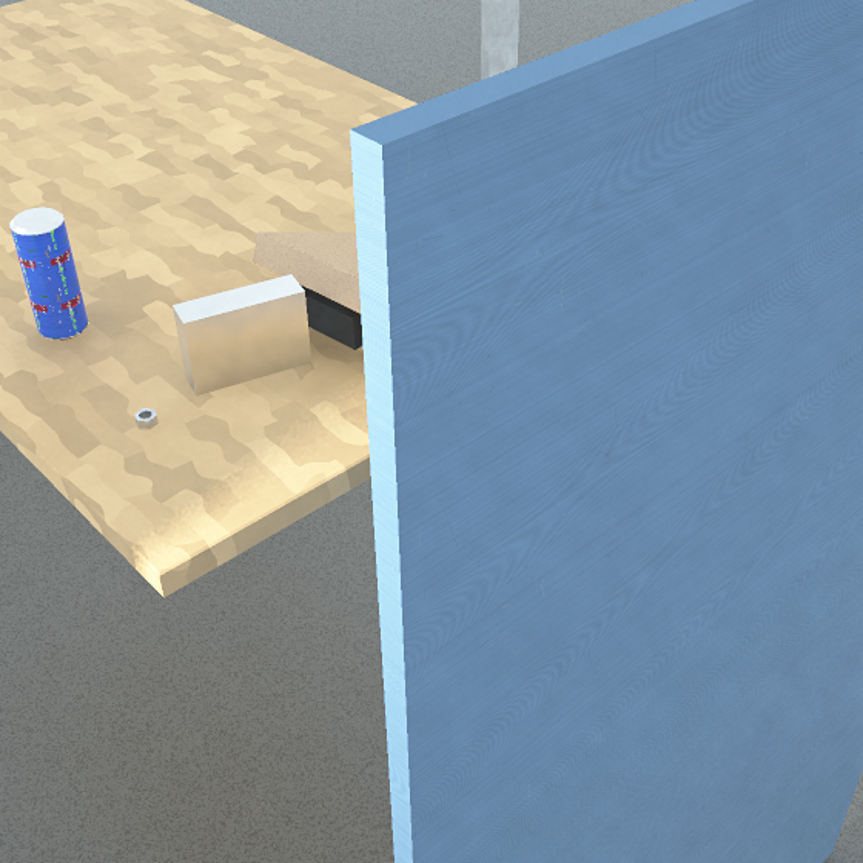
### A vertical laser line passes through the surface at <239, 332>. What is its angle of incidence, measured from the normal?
90 deg.

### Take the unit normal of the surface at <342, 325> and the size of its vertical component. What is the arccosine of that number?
90 deg.

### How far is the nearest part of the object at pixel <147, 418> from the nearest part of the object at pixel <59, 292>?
16.9 cm.

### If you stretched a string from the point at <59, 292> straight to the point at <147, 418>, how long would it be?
18.5 cm.

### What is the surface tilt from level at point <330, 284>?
67 deg.

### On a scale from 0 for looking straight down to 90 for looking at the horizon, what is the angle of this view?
51 deg.

